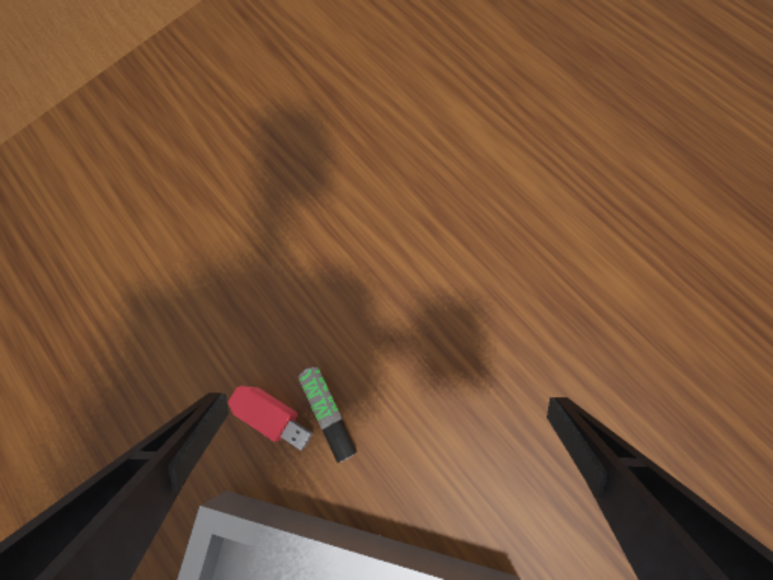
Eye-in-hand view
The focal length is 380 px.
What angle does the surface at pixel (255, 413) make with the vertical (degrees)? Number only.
90
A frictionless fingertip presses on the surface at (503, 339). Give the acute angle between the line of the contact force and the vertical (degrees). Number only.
0
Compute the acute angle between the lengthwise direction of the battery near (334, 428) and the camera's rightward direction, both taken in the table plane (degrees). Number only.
62
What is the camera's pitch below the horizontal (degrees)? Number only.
76
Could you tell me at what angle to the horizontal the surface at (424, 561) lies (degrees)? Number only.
90
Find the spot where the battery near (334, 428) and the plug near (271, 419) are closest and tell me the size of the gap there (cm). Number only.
0.5
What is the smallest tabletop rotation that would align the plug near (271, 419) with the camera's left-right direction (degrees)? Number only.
30
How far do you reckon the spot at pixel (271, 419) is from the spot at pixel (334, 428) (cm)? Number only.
2.9
